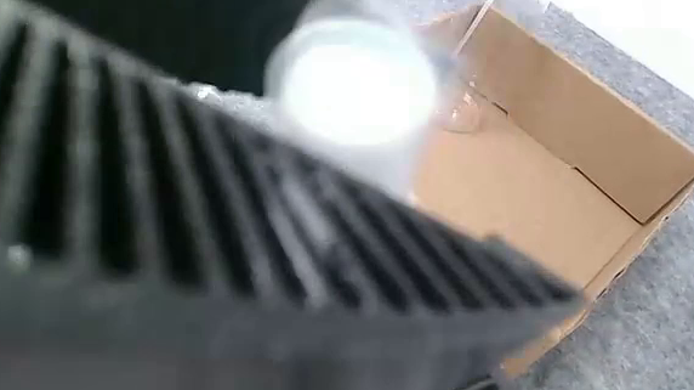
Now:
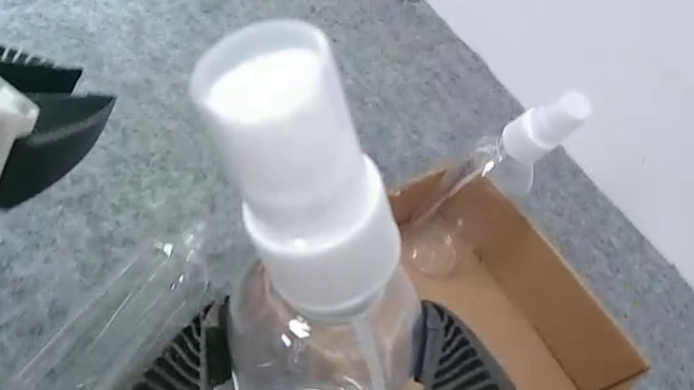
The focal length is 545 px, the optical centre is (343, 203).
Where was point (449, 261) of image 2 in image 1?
[473, 118]
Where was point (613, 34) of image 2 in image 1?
out of view
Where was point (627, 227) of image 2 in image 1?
[653, 78]
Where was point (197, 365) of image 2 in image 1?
on the gripper
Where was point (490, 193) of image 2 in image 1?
[506, 24]
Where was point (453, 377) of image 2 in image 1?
on the gripper
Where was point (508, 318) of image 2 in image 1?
[546, 164]
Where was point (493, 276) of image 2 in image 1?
[522, 127]
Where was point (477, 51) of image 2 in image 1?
out of view
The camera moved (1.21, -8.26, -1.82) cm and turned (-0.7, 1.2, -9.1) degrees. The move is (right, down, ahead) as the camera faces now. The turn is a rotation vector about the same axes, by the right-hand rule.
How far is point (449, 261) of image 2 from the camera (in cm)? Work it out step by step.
In image 1: (473, 118)
Lens distortion: small
With the camera's turn undone = (473, 118) rotated by (0.7, -1.2, 9.1) degrees = (474, 132)
Parallax in y = 132 − 261 = -129 px
Pixels from centre = 132 − 203 = -71 px
Depth = (focal length × move down − pixels from centre × move ahead) ÷ parallax = (545 × (-8.26) − (-71) × (-1.82)) ÷ (-129) = (-4501.7 − 129.22) ÷ (-129) = -4630.92 ÷ (-129) = 35.9 cm
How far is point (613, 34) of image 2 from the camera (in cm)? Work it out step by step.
In image 1: out of view, so can't triangulate
Depth ≈ 41.2 cm
